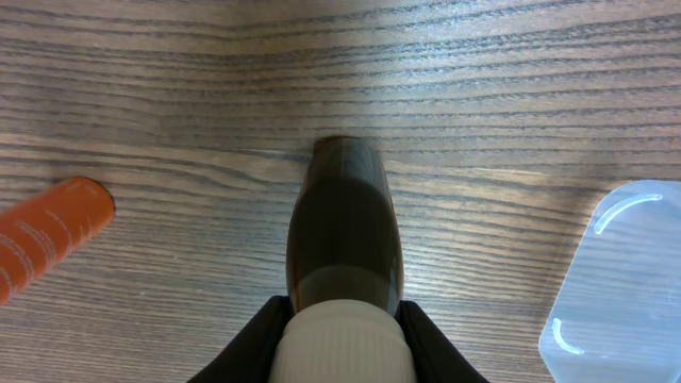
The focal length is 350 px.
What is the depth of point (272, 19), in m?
0.132
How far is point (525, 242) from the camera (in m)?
0.169
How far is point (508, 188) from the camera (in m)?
0.159
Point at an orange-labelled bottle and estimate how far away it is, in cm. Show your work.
Pixel: (50, 223)
Endpoints: (20, 204), (62, 259)
Size in pixels = √((62 - 20)² + (259 - 204)²) = 69 px
Real size ≈ 2.6 cm
Distance from the camera = focal length · real size / size in pixels = 350 · 2.6 / 69 = 13.2 cm
